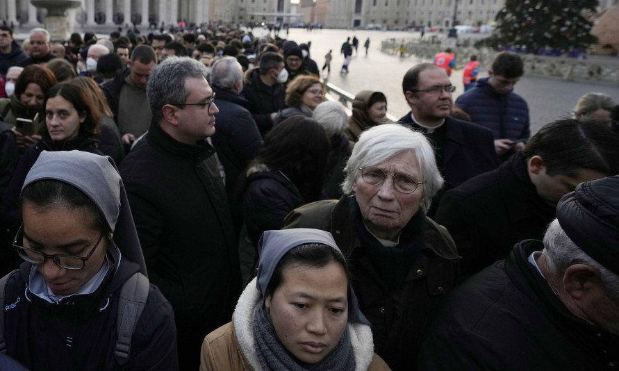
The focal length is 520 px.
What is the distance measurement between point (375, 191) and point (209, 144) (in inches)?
44.8

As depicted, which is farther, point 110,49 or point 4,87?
point 110,49

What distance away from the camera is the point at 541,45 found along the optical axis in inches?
1106

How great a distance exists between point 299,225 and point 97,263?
2.69 feet

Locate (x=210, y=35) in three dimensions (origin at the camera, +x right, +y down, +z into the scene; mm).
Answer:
(-3976, -6034, 21156)

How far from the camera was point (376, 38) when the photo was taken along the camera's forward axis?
2530 inches

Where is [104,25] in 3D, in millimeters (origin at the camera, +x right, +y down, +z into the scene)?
(-20386, -15929, 52219)

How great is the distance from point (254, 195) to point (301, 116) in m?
0.65

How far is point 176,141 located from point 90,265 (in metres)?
1.14

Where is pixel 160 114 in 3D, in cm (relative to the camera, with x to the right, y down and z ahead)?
(-78, -37, 275)

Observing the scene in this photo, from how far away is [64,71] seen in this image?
185 inches

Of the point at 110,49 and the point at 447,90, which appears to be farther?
the point at 110,49

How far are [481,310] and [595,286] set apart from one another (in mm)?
316

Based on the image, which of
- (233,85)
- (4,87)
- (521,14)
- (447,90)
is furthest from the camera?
(521,14)

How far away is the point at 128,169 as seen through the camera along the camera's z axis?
8.45 feet

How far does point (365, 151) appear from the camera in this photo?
2.18 meters

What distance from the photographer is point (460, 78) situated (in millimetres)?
23344

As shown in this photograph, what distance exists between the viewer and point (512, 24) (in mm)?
29219

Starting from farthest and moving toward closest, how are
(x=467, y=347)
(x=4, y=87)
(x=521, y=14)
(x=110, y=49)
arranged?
1. (x=521, y=14)
2. (x=110, y=49)
3. (x=4, y=87)
4. (x=467, y=347)

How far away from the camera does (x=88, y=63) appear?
6.92m

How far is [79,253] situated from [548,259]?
1424 mm

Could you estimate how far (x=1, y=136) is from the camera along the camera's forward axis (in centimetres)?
311
